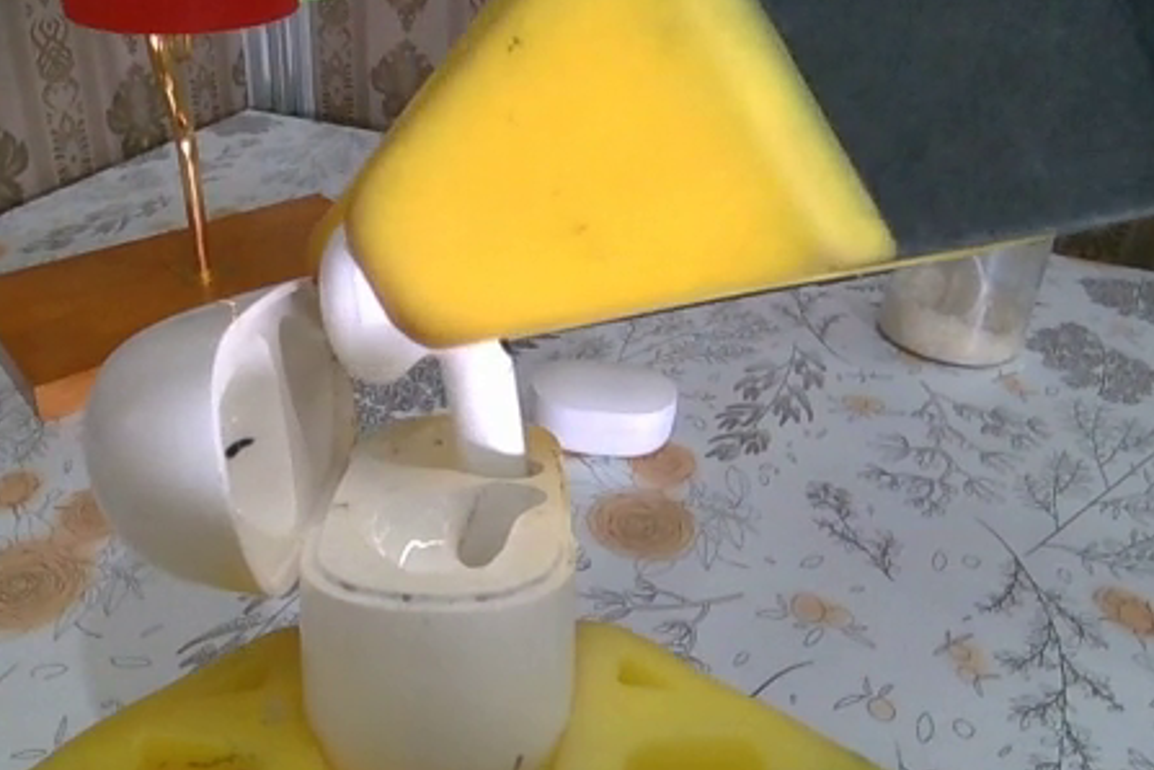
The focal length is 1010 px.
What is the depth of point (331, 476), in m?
0.085
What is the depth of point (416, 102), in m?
0.083
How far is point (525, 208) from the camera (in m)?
0.078
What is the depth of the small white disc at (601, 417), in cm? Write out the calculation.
True size ≈ 3.9 cm
Edges: (601, 363), (601, 456)
Size in pixels = 456 − 363 = 93 px
Distance = focal length × true size ÷ size in pixels = 1010 × 3.9 ÷ 93 = 42.4 cm
